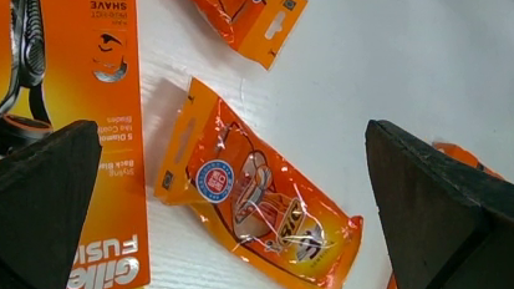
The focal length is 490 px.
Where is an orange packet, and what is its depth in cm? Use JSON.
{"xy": [252, 198], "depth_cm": 31.1}
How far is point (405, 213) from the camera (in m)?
0.116
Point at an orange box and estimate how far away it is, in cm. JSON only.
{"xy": [30, 39], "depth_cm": 23.7}
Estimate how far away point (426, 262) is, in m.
0.103
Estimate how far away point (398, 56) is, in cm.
41.2
